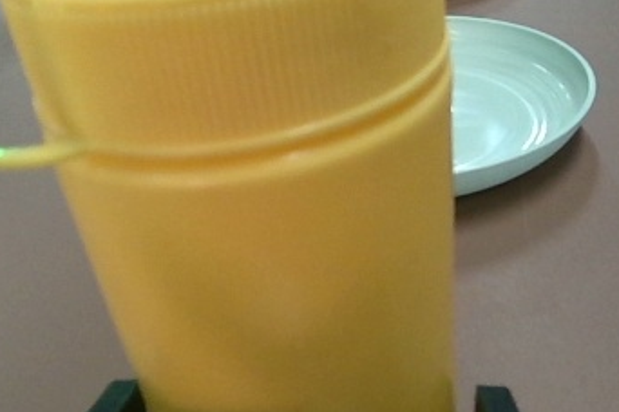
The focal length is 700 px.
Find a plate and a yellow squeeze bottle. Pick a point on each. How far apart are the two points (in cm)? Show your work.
Plate: pixel (523, 84), depth: about 39.4 cm
Yellow squeeze bottle: pixel (230, 29), depth: about 7.5 cm
Gap across the image: about 10.9 cm
Depth gap = 39.4 - 7.5 = 31.9 cm
Distance = sqrt(gap across the image^2 + depth gap^2) = sqrt(10.9^2 + 31.9^2) = 33.7 cm
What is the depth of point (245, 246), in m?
0.087
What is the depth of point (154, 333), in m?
0.101
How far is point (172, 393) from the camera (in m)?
0.108
